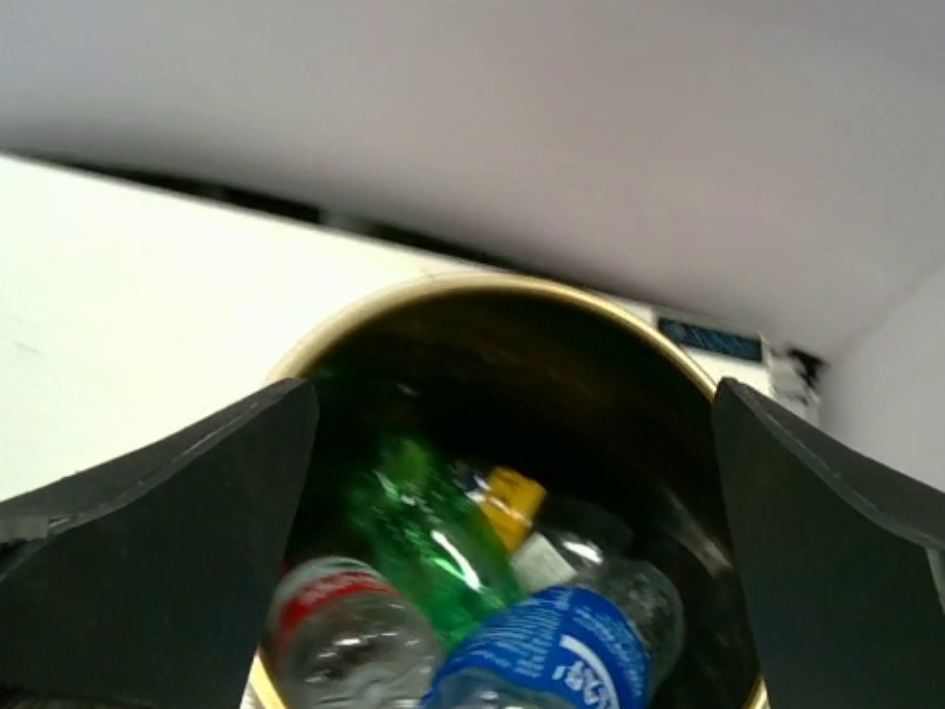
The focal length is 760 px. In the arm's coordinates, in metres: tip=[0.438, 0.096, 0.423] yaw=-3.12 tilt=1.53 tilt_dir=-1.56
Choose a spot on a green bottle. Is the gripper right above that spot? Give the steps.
Green bottle: pixel (434, 545)
Going straight down, the gripper lands at: (403, 668)
Offset right in the picture ≈ 0.012 m
Offset up in the picture ≈ 0.071 m
Picture right, in the arm's axes = (cos(yaw), sin(yaw)) = (cos(-3.12), sin(-3.12)) = (-1.000, -0.022)
Picture up, in the arm's axes = (-sin(yaw), cos(yaw)) = (0.022, -1.000)
Move = offset right * picture right + offset up * picture up = 0.012 * (-1.000, -0.022) + 0.071 * (0.022, -1.000) = (-0.010, -0.071) m
Target = tip + move = (0.438, 0.096) + (-0.010, -0.071) = (0.428, 0.025) m
Distance to move = sqrt((-0.010)^2 + (-0.071)^2) = 0.072 m
Lined up (within 0.02 m)? 0.072 >= 0.02, so no
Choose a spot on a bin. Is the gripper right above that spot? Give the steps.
Bin: pixel (537, 365)
Going straight down, the gripper lands at: (403, 668)
Offset right in the picture ≈ 0.050 m
Offset up in the picture ≈ 0.146 m
Picture right, in the arm's axes = (cos(yaw), sin(yaw)) = (cos(-3.12), sin(-3.12)) = (-1.000, -0.022)
Picture up, in the arm's axes = (-sin(yaw), cos(yaw)) = (0.022, -1.000)
Move = offset right * picture right + offset up * picture up = 0.050 * (-1.000, -0.022) + 0.146 * (0.022, -1.000) = (-0.047, -0.147) m
Target = tip + move = (0.438, 0.096) + (-0.047, -0.147) = (0.391, -0.051) m
Distance to move = sqrt((-0.047)^2 + (-0.147)^2) = 0.154 m
Lined up (within 0.02 m)? 0.154 >= 0.02, so no
